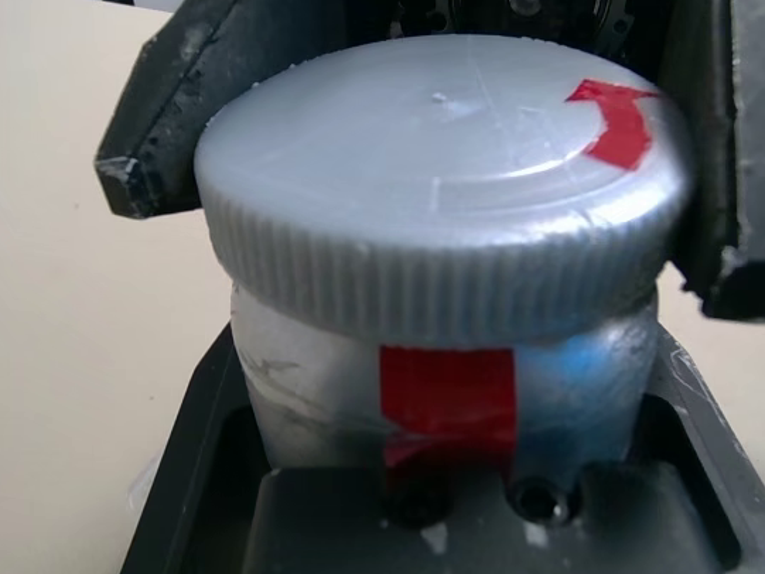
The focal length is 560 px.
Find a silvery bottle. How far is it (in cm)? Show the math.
Location: (444, 381)
Edge pixels: (210, 237), (659, 272)
Span in the image = √((659 − 210)² + (272 − 237)²) = 450 px
True span ≈ 5.3 cm
Distance from the camera = focal length × true span ÷ span in the image = 560 × 5.3 ÷ 450 = 6.6 cm
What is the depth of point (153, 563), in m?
0.064
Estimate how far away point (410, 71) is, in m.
0.084
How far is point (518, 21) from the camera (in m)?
0.125
